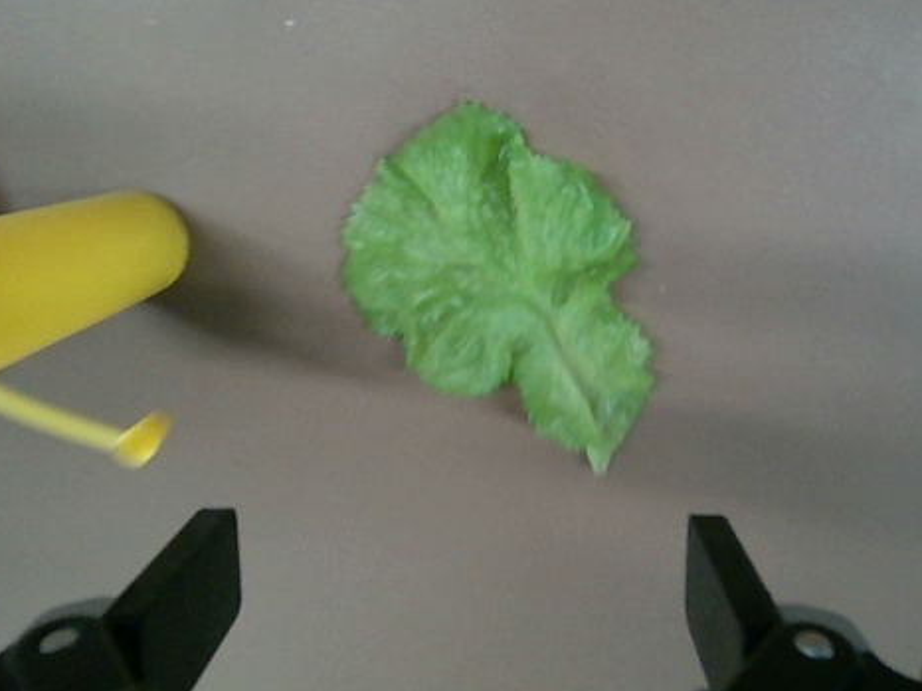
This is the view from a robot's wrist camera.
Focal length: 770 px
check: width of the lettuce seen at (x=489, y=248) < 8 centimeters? No.
